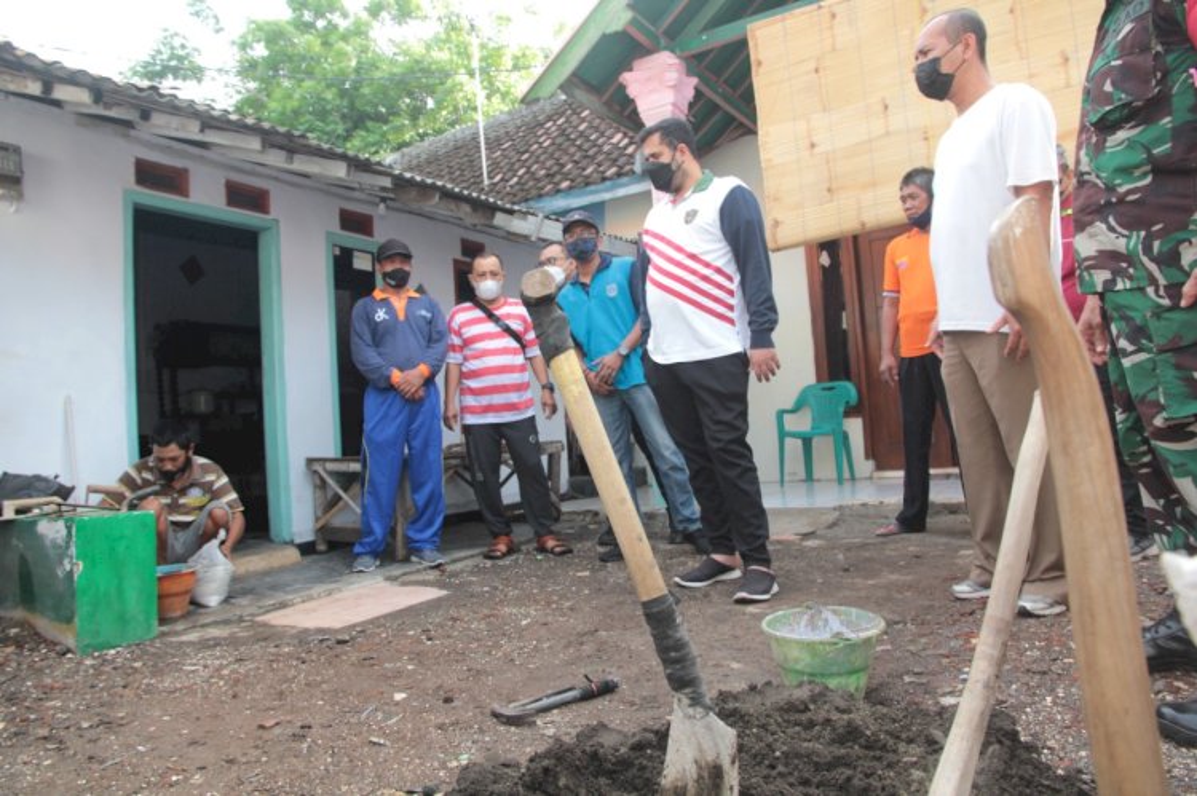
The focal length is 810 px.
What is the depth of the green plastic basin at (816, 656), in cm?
219.3
